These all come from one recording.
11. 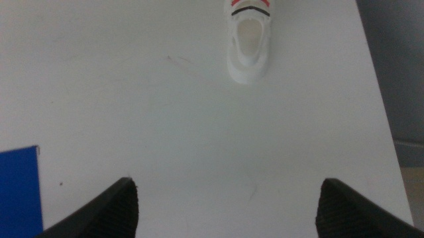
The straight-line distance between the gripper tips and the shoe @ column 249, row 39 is 26.9 cm.
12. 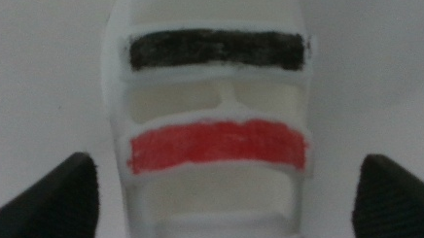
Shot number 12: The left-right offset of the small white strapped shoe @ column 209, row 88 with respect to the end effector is 0.5 cm left.
